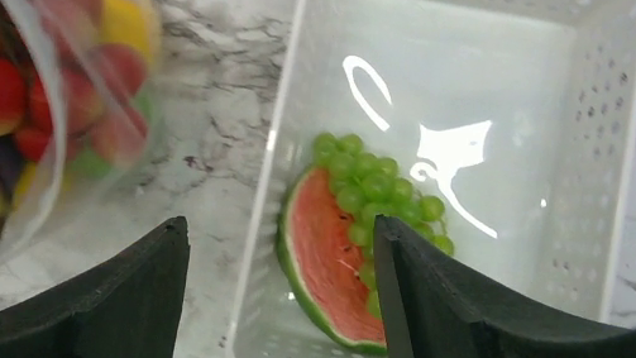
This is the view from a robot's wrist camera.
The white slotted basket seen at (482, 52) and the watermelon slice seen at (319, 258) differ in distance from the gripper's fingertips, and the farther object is the white slotted basket.
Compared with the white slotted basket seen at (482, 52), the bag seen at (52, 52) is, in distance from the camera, closer.
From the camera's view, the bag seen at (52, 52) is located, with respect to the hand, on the left.
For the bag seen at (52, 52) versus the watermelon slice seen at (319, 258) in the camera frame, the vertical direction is up.
